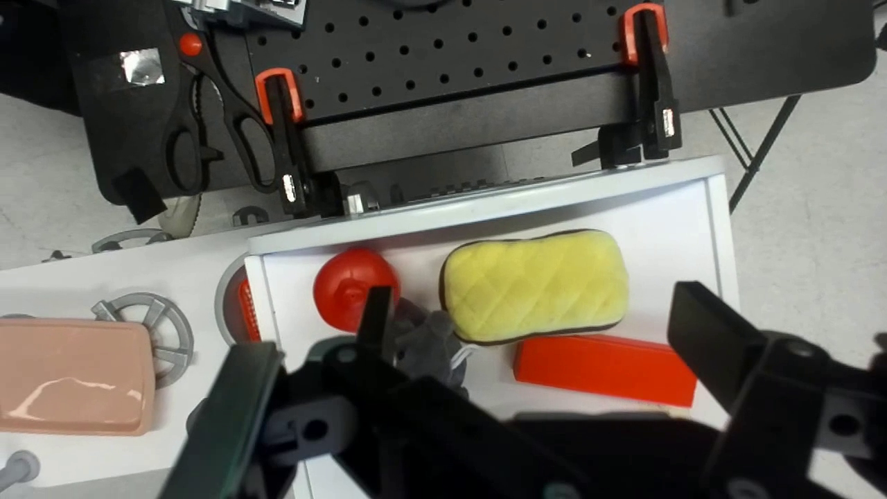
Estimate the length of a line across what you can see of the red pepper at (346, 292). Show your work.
Actual size ≈ 3.9 cm
Edge pixels: (318, 311), (389, 264)
Size in pixels = √((389 − 318)² + (311 − 264)²) = 85 px
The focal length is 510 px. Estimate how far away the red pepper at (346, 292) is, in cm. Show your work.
Depth = focal length × actual size / size in pixels = 510 × 3.9 / 85 = 23.4 cm
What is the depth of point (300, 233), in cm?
24.0
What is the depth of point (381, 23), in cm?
37.4
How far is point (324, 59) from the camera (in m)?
0.377
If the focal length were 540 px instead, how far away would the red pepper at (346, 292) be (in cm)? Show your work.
Depth = focal length × actual size / size in pixels = 540 × 3.9 / 85 = 24.8 cm
